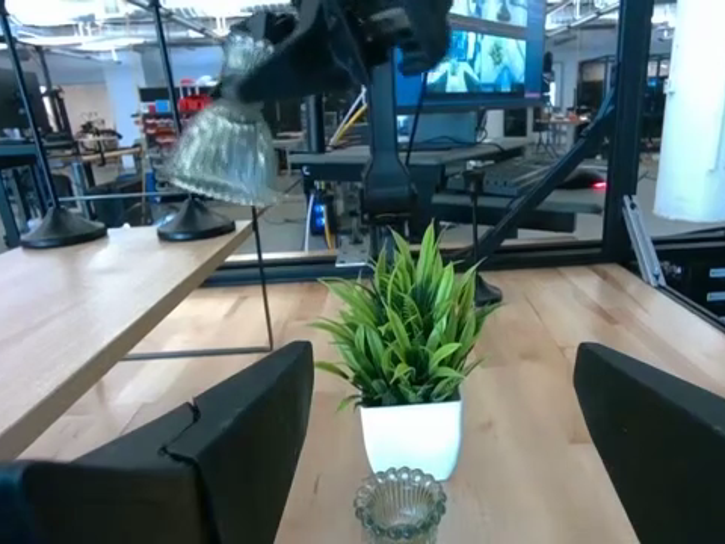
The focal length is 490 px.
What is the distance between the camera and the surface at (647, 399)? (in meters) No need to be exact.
It's roughly 0.08 m from the lens.
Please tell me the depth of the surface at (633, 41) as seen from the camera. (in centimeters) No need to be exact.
Around 61 cm.
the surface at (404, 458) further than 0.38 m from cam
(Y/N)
N
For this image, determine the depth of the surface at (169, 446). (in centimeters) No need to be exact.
Roughly 6 cm from the viewpoint.
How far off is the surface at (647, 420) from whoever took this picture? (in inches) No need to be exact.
Estimated at 3 in.
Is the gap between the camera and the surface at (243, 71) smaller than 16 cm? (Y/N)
N
